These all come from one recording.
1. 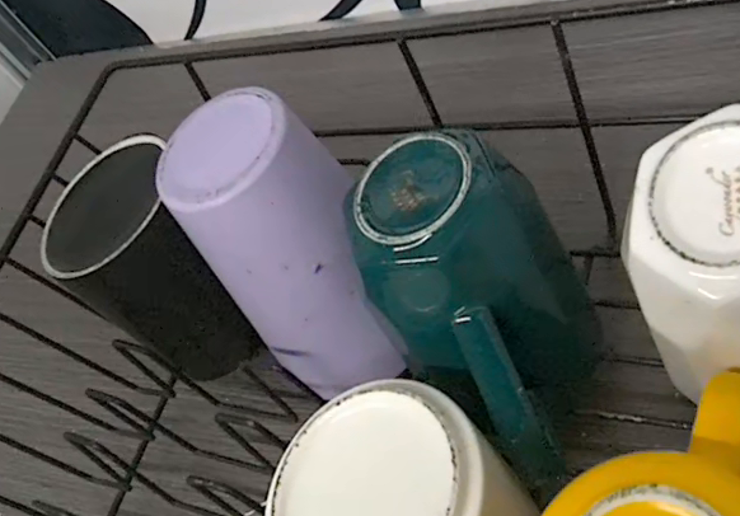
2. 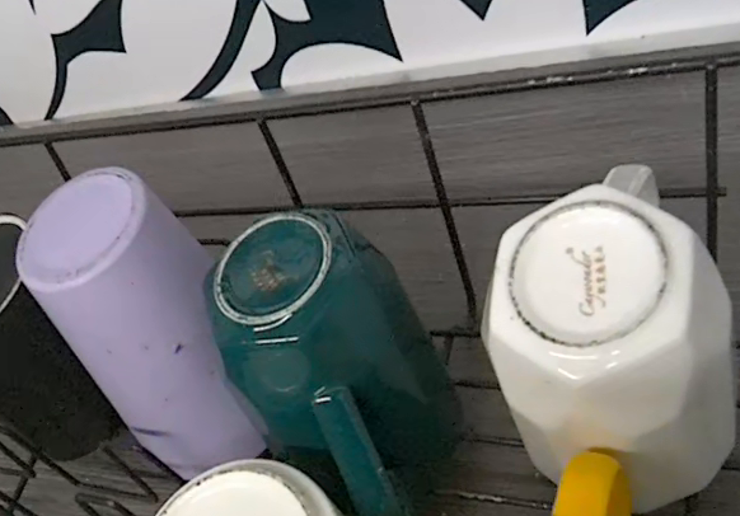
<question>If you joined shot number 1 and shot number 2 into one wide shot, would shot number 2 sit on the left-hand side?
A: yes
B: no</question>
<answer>B</answer>
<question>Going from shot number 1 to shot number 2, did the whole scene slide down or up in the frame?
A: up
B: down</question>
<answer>B</answer>
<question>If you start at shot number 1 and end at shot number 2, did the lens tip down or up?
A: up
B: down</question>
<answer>A</answer>
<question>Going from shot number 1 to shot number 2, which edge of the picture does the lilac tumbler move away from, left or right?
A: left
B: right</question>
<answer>B</answer>
